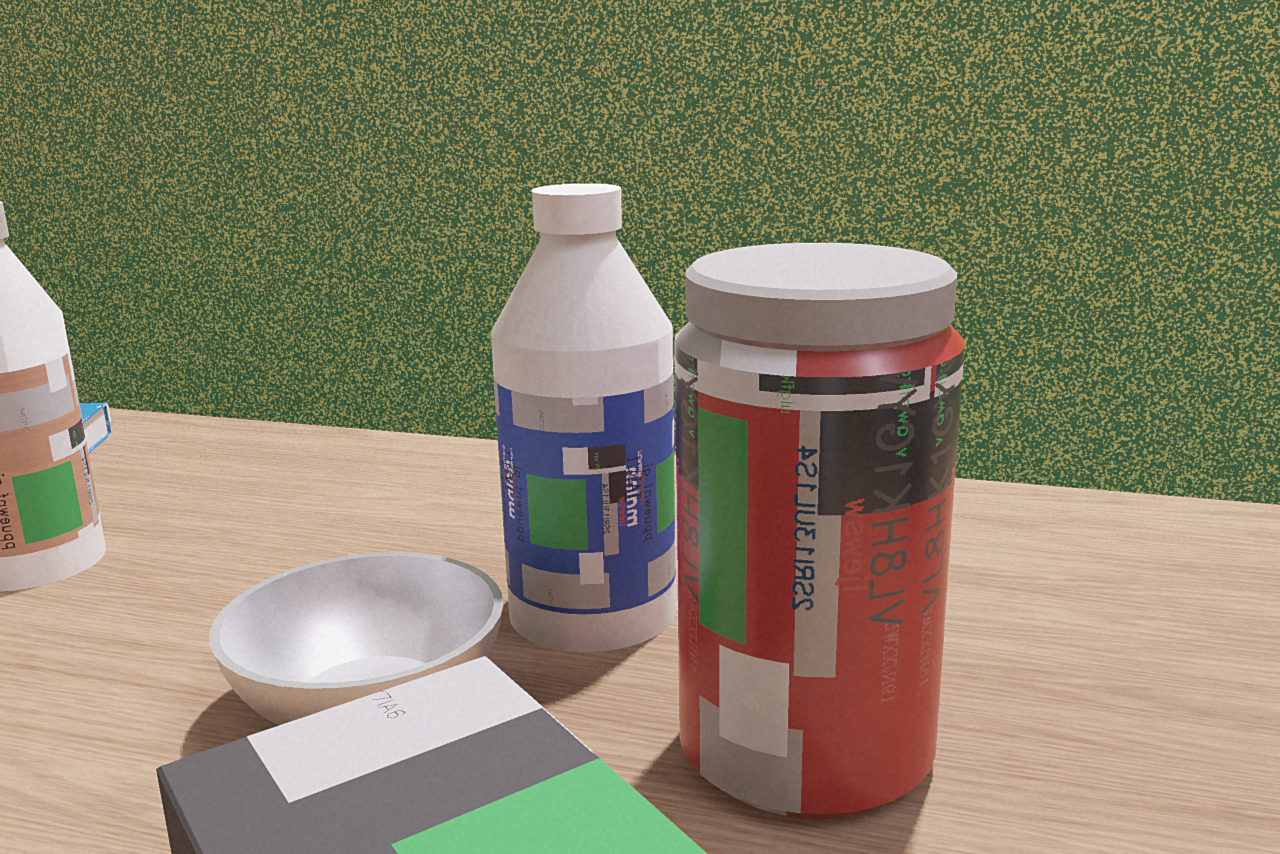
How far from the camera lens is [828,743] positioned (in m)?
0.303

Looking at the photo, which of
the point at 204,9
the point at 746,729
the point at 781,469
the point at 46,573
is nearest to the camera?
the point at 781,469

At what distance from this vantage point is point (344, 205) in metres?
0.870

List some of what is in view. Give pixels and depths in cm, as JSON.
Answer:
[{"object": "jar", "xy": [814, 520], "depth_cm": 28.3}, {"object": "bottle", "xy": [585, 434], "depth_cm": 38.2}]

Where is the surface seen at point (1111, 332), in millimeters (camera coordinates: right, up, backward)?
(304, 61, -737)

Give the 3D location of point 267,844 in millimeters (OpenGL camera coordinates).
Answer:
(-62, -70, -190)

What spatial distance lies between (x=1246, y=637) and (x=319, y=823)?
344 mm

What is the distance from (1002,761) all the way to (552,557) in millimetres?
159

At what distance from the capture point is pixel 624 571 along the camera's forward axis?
0.401 meters

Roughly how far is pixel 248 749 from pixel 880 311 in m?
0.167

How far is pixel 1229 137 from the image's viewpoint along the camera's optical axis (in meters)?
0.683

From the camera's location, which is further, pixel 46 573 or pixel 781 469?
pixel 46 573

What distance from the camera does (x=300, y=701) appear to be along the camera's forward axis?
0.328 metres

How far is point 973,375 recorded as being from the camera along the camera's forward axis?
2.530 ft

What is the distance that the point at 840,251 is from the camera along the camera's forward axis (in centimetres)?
31.8

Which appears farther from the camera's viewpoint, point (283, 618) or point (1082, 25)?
point (1082, 25)

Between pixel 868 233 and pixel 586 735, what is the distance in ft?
1.615

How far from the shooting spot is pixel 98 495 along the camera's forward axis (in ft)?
1.848
